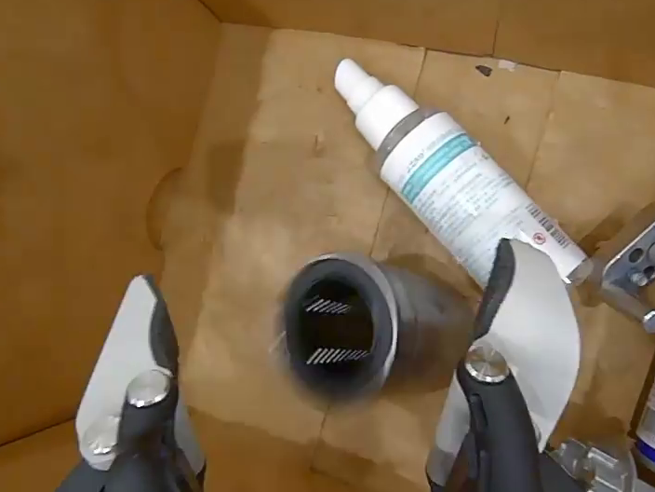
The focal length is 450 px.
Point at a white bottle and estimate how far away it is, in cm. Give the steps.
Location: (438, 170)
Edge pixels: (417, 213), (482, 149)
Size in the image = sqrt((482 - 417)^2 + (213 - 149)^2) = 91 px
Real size ≈ 3.8 cm
Distance from the camera = focal length * real size / size in the image = 450 * 3.8 / 91 = 18.8 cm
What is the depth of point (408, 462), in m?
0.223
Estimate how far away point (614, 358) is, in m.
0.200
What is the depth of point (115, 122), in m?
0.187
